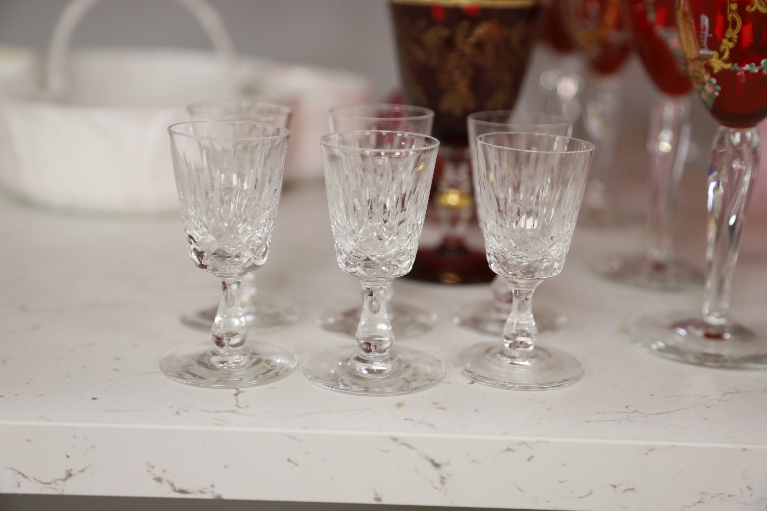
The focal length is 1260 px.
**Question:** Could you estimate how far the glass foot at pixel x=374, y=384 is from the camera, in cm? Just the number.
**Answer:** 45.3

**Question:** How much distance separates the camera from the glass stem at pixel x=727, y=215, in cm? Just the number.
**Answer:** 49.2

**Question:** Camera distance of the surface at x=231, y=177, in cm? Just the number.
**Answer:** 44.5

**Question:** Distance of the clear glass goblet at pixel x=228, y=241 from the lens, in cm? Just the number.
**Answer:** 44.7

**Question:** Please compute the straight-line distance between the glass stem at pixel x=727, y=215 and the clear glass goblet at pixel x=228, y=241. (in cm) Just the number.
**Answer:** 19.5

